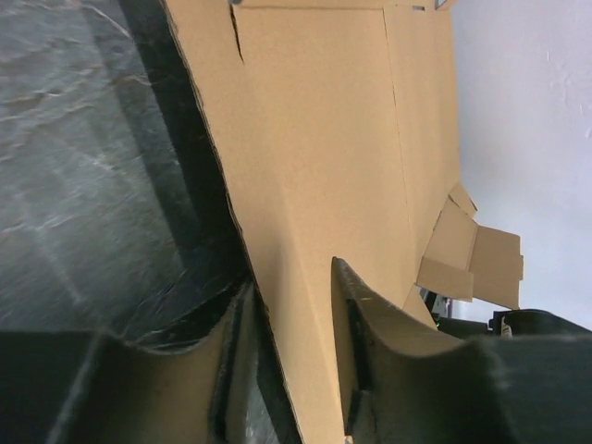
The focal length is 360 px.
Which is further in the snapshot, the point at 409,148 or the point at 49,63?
the point at 409,148

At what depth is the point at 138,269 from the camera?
0.350ft

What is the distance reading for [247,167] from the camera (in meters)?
0.14

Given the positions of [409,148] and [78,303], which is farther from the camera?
[409,148]

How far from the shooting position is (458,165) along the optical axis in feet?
1.86

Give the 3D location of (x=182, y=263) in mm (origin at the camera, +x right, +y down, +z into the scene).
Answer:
(-40, 13, 121)

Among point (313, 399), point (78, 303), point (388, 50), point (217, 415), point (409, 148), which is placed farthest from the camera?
point (409, 148)

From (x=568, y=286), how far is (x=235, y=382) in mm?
734

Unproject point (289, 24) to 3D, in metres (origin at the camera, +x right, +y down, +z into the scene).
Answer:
(-0.006, -0.095, 0.172)

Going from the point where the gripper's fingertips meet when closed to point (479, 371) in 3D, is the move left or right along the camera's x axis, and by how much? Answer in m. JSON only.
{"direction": "right", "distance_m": 0.018}

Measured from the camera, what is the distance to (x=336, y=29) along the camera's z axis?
0.21 meters

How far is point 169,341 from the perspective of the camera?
7.2 centimetres

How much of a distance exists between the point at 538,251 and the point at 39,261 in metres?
0.71

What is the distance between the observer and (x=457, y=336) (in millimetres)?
388

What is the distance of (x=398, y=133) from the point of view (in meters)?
0.32

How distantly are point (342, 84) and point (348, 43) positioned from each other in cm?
2.8

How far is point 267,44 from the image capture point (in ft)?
0.52

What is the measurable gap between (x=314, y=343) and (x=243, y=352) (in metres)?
0.11

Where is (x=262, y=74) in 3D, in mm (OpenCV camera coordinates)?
(-17, -63, 155)

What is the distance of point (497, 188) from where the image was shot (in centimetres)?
60.2

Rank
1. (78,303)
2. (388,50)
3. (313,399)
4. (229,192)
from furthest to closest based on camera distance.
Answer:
(388,50), (313,399), (229,192), (78,303)

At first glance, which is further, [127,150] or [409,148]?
[409,148]

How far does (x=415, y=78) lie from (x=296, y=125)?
0.24 meters

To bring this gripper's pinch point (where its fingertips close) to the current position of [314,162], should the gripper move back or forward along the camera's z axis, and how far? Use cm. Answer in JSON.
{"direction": "forward", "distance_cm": 4.7}

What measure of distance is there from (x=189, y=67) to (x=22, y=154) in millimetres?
51

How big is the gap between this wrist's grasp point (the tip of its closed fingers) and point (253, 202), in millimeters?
33

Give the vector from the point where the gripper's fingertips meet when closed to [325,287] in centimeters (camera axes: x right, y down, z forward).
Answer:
(1.6, 1.7, 5.8)
